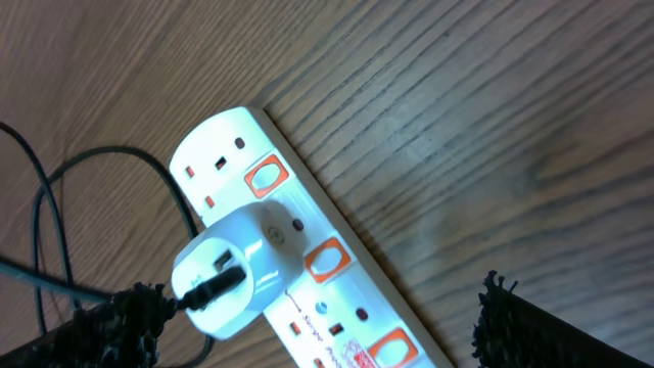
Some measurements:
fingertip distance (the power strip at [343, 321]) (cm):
8.1
